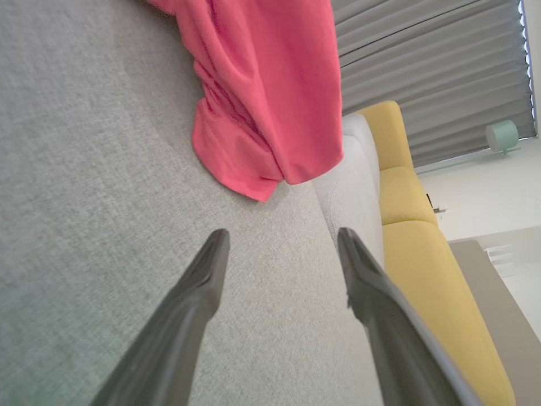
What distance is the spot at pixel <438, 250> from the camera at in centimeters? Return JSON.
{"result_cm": 128.6}
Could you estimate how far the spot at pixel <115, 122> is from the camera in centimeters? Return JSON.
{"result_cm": 13.7}
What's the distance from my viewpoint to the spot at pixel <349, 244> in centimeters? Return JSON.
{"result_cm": 9.3}
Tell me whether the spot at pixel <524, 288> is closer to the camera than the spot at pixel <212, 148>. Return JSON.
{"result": false}
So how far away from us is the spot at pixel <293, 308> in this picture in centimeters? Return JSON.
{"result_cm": 24.0}
